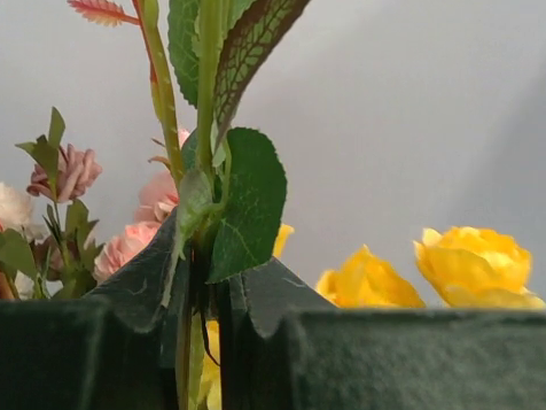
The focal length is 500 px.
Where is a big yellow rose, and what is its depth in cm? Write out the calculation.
Pixel: (472, 260)
Endpoints: (417, 265), (530, 268)
Apparent span = sqrt((530 - 417)^2 + (268 - 265)^2) = 113 px
True span ≈ 5.1 cm
Depth = focal length * true span / apparent span = 500 * 5.1 / 113 = 22.6 cm
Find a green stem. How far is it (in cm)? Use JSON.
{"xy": [215, 2], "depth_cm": 8.8}
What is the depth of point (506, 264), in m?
0.226
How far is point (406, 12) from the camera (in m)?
0.597
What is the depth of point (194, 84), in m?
0.097
